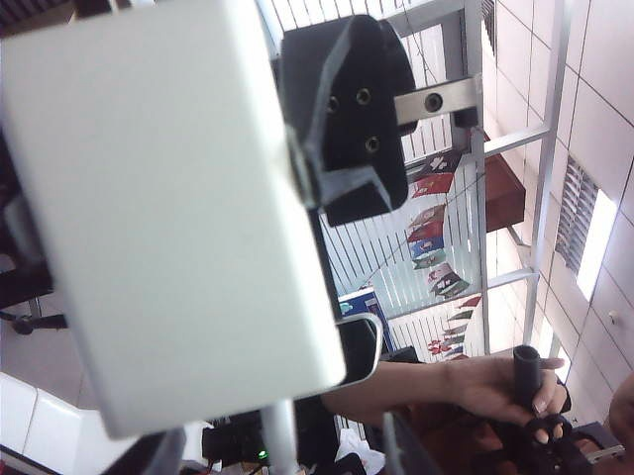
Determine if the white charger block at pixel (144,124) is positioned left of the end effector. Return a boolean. true
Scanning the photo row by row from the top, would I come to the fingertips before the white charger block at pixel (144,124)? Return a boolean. false
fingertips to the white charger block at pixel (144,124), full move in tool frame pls 0.9 inches left, then 2.3 inches up, then 0.5 inches forward
